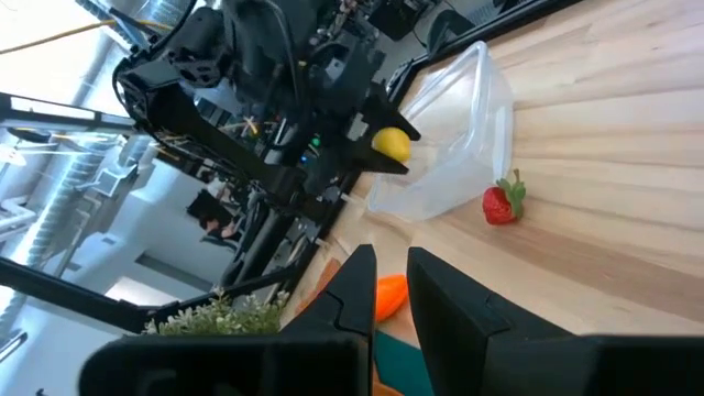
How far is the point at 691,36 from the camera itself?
245 mm

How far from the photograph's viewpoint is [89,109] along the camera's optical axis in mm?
3204

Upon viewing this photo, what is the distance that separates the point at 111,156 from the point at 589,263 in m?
4.600

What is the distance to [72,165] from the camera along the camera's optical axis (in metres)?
3.716

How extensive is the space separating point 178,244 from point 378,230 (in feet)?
13.965

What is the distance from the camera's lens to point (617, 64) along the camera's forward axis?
0.289 meters

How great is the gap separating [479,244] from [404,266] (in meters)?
0.118

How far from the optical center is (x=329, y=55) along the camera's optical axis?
1.094 feet

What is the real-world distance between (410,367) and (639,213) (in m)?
0.216

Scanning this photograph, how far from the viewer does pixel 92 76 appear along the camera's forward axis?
11.234 feet

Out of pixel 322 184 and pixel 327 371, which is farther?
pixel 322 184

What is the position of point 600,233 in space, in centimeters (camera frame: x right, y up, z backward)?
(16.4, -2.1, -23.1)

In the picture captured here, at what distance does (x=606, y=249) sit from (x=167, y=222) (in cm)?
454.5

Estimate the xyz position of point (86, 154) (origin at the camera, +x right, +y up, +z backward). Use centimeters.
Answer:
(-279.8, 50.0, -376.0)

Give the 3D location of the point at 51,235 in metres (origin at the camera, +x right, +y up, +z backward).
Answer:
(-3.140, -0.362, -3.719)

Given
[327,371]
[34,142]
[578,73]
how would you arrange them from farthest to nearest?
[34,142], [578,73], [327,371]

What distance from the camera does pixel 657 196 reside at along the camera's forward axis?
212 millimetres

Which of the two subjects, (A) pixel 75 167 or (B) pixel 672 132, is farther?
(A) pixel 75 167

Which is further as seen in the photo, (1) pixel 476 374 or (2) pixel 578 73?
(2) pixel 578 73

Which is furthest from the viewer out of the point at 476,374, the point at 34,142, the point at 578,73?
the point at 34,142

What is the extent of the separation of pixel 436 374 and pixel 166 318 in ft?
2.448

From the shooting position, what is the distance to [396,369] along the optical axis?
33.8 cm

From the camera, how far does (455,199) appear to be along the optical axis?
14.70 inches
